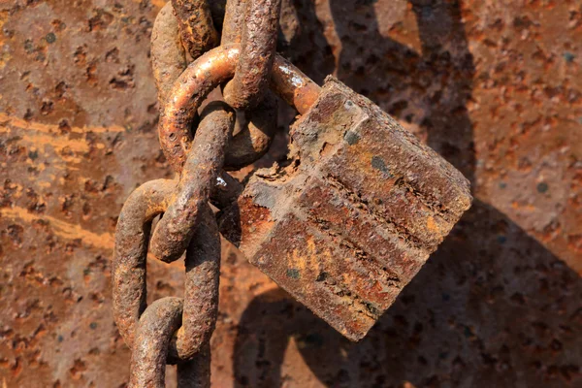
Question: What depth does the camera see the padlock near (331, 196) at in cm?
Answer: 27.2 centimetres.

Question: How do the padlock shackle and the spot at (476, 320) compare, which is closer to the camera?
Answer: The padlock shackle.

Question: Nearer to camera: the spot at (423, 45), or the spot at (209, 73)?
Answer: The spot at (209, 73).

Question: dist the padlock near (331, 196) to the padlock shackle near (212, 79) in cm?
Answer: 4.4 centimetres.

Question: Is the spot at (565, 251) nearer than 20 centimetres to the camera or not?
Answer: No.

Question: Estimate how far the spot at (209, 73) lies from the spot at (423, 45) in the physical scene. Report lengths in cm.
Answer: 9.8 centimetres.

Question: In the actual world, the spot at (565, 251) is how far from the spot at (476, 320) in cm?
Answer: 3.8 centimetres.

